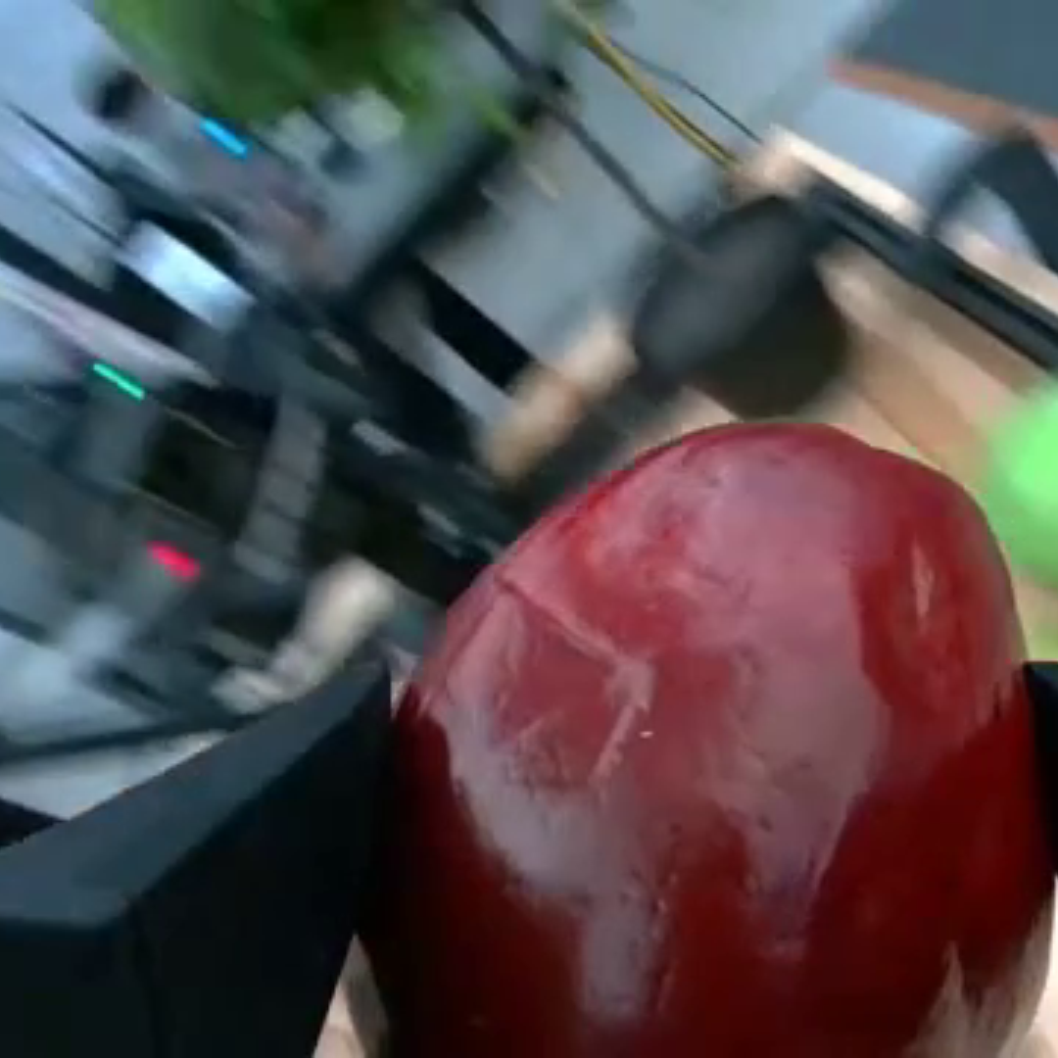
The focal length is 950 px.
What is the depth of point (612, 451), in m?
0.65
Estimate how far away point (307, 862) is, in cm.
8.0
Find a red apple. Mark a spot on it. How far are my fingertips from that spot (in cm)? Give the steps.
Where the fingertips would meet: pixel (719, 697), depth ≈ 10.9 cm
Red apple: pixel (715, 868), depth ≈ 7.6 cm
Ahead = object depth − fingertip depth = 7.6 − 10.9 = -3.3 cm
Right of the fingertips ≈ -0.3 cm
Down from the fingertips ≈ 0.8 cm
Distance = √(ahead² + right² + down²) = √((-3.3)² + (-0.3)² + 0.8²) = 3.4 cm
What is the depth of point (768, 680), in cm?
8.1
